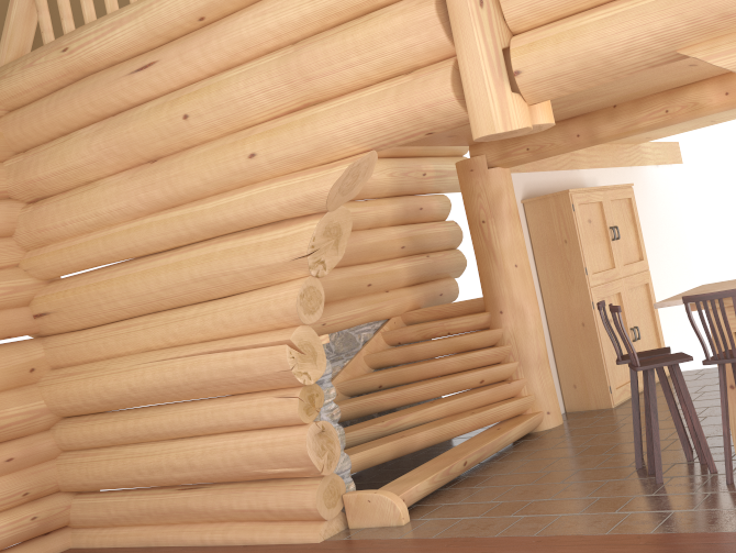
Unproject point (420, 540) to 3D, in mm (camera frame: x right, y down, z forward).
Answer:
(369, 1850, 6839)

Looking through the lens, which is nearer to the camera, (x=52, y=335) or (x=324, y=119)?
(x=324, y=119)

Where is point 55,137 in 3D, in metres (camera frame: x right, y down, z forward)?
(-2.81, -1.25, 9.05)

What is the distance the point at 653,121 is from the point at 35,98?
5.69 meters

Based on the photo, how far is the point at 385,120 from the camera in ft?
21.8

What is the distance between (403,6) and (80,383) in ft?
15.0

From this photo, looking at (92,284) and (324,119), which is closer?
(324,119)

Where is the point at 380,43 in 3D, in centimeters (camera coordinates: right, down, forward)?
(9, -157, 659)

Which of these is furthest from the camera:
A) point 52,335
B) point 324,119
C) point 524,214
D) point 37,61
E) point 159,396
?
point 524,214

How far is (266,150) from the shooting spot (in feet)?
24.0

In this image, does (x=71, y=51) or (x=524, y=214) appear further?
(x=524, y=214)

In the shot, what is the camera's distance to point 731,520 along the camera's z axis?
5721mm

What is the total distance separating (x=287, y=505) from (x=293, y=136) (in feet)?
9.22

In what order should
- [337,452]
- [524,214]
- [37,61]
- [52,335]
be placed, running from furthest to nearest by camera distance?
[524,214]
[52,335]
[37,61]
[337,452]

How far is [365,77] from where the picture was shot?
22.3 ft

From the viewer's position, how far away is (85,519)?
9.17 meters

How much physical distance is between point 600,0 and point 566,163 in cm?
612

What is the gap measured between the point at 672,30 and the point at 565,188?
20.7ft

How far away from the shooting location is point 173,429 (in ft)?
27.2

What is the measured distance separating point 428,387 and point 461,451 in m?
1.05

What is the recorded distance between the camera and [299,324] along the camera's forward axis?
753cm

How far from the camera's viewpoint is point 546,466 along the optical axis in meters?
8.25

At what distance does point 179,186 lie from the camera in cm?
791
